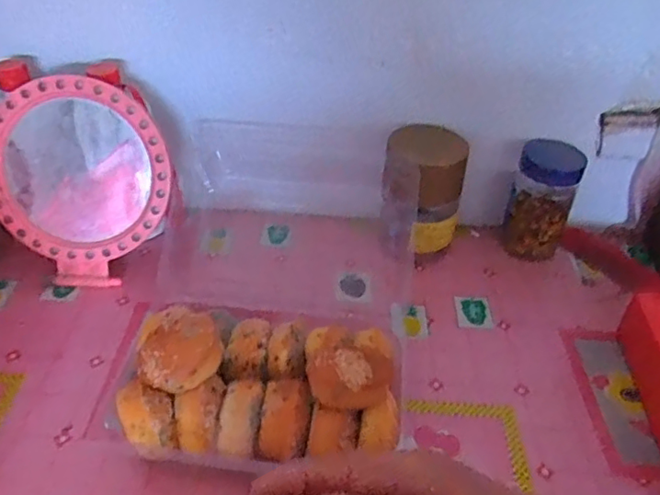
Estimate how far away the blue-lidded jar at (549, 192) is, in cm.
62.9
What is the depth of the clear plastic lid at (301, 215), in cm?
59.6
